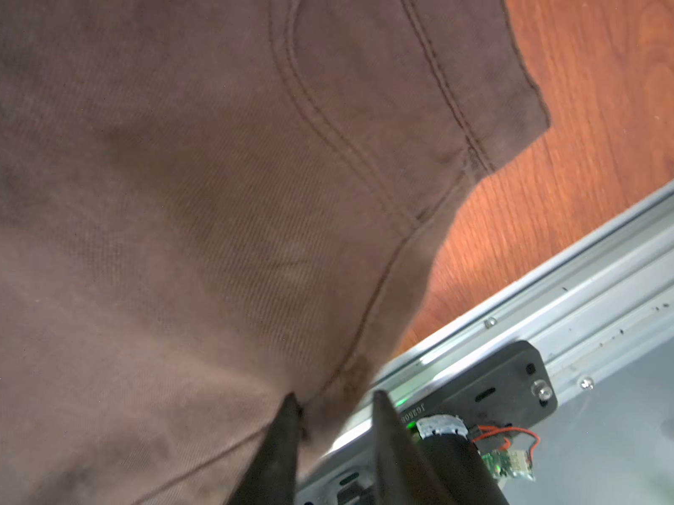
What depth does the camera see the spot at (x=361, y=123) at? 127 millimeters
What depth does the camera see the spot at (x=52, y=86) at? 101 millimeters
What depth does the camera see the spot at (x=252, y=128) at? 121 millimeters
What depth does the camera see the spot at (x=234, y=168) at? 124 millimeters
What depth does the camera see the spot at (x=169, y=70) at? 108 millimeters
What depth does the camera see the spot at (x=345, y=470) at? 200 millimeters
